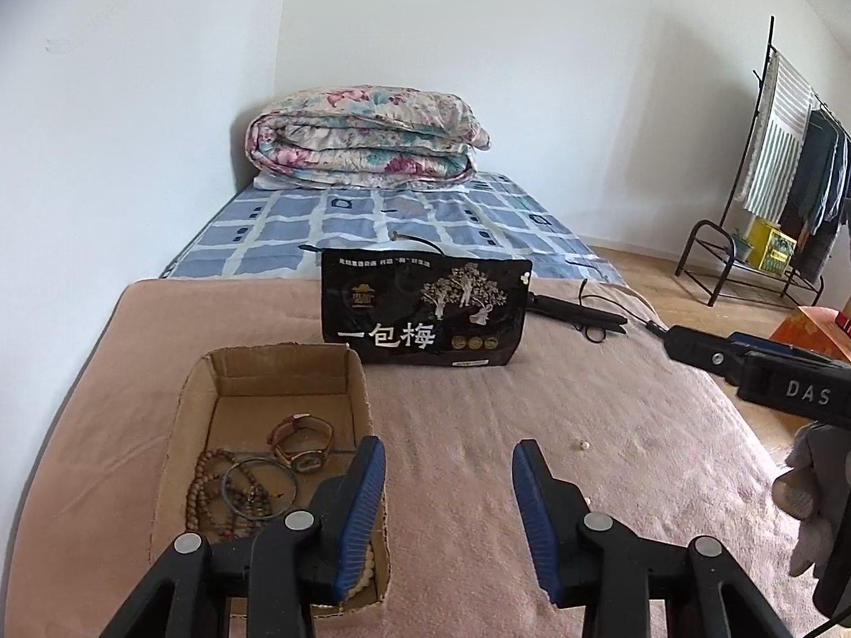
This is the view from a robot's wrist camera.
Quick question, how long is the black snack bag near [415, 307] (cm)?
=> My estimate is 23.2 cm.
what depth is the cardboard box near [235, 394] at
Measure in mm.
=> I'd estimate 371 mm.
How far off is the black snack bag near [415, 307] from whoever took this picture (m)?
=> 0.427 m, roughly.
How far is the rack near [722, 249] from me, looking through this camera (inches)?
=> That's 65.7 in.
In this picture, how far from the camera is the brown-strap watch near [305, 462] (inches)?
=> About 12.6 in from the camera.
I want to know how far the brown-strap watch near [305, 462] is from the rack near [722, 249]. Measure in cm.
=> It comes to 224.0 cm.
